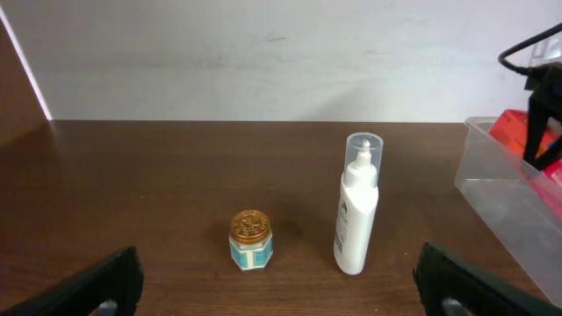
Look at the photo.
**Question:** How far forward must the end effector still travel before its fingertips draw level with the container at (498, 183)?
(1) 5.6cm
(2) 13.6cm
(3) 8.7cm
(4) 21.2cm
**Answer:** (4) 21.2cm

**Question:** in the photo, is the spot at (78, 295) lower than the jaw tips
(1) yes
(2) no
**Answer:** (1) yes

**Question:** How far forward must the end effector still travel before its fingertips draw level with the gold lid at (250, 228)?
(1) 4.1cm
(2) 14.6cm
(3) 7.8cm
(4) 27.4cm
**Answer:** (2) 14.6cm

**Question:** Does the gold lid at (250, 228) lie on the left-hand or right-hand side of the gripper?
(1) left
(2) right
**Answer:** (1) left

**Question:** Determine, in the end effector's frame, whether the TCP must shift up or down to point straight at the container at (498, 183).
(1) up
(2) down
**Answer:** (2) down

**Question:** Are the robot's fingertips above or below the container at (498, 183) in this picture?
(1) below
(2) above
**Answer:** (1) below

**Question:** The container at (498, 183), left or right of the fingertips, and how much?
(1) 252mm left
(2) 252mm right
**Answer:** (2) 252mm right

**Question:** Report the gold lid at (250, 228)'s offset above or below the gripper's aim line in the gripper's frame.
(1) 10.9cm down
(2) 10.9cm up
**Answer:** (1) 10.9cm down

